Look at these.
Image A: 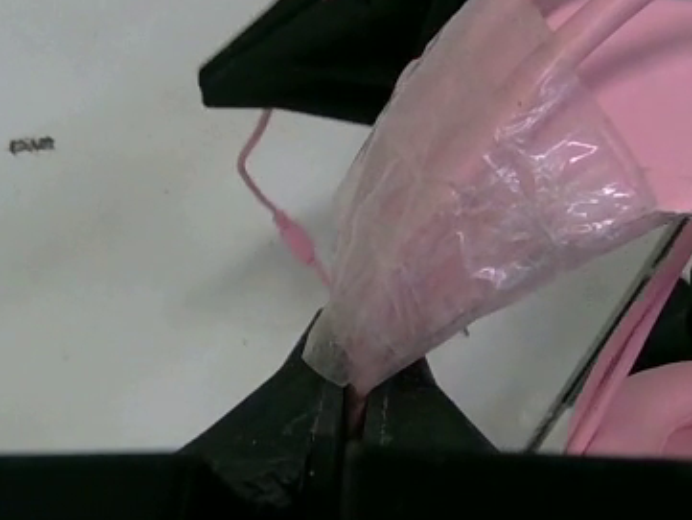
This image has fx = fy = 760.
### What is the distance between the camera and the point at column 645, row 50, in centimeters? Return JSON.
{"result_cm": 10.5}

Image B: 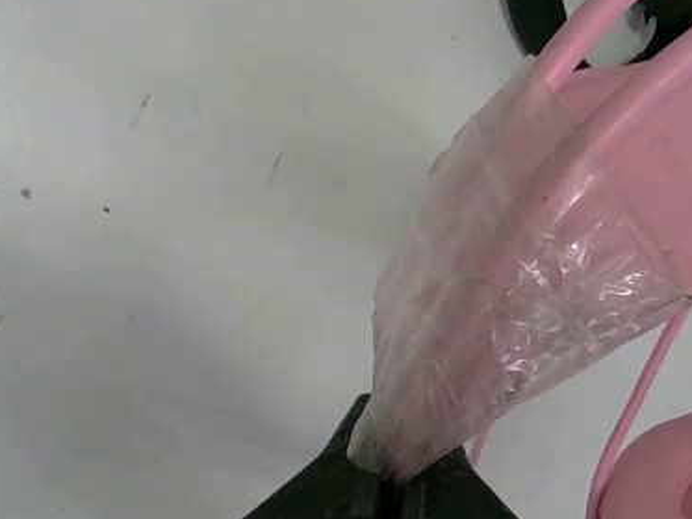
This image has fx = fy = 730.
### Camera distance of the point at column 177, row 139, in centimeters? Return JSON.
{"result_cm": 33.5}

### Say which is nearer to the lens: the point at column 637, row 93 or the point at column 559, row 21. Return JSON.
{"result": "point at column 637, row 93"}

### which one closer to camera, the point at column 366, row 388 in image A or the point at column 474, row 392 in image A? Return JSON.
{"result": "point at column 366, row 388 in image A"}

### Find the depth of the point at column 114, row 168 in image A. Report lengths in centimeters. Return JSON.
{"result_cm": 52.6}

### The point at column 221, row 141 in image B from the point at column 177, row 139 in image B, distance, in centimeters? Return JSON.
{"result_cm": 2.0}

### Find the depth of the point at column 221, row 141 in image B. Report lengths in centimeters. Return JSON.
{"result_cm": 34.5}

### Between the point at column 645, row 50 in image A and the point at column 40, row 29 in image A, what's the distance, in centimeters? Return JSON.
{"result_cm": 54.6}

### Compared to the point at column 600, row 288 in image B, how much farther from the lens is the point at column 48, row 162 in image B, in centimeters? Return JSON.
{"result_cm": 22.0}

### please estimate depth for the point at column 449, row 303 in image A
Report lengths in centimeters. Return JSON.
{"result_cm": 9.5}

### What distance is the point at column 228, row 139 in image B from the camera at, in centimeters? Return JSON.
{"result_cm": 34.7}

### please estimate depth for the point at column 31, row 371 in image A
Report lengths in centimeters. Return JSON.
{"result_cm": 44.1}

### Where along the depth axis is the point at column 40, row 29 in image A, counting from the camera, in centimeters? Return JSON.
{"result_cm": 56.2}

